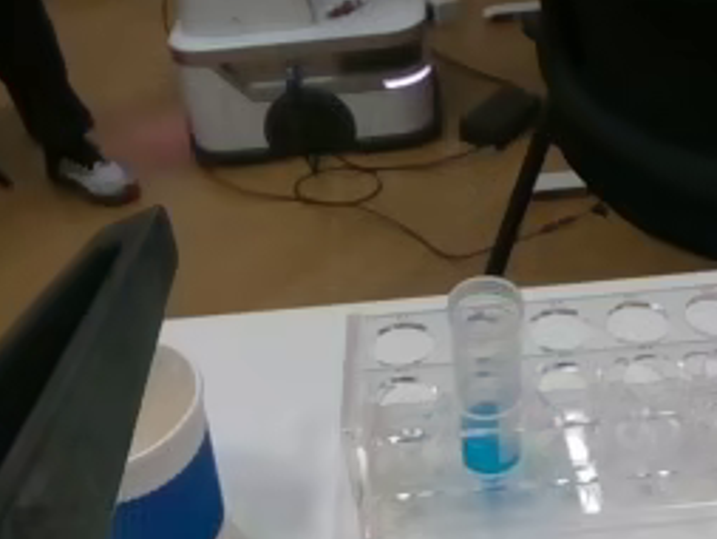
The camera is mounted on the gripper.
From where the camera sits, does the surface at (x=435, y=9) lie nearer than the surface at (x=29, y=285)? True or false?
=> False.
How far does the blue tube at pixel (x=488, y=373) lie from the point of view of this shot, in metres?
=> ~0.37 metres.
Tell me the distance from the camera to the surface at (x=134, y=9). (Unit: metres)
=> ~3.03 metres.
Along the viewing direction, how far away is the surface at (x=392, y=49), in metres?
=> ~2.03 metres.
Which is the far one, the surface at (x=457, y=279) or the surface at (x=228, y=103)?
=> The surface at (x=228, y=103).
Camera distance of the surface at (x=216, y=97), in metres?
=> ~2.07 metres.
Estimate the true distance between the blue tube at pixel (x=488, y=373) and the surface at (x=435, y=9). (Unit: metres)
=> ~2.47 metres.
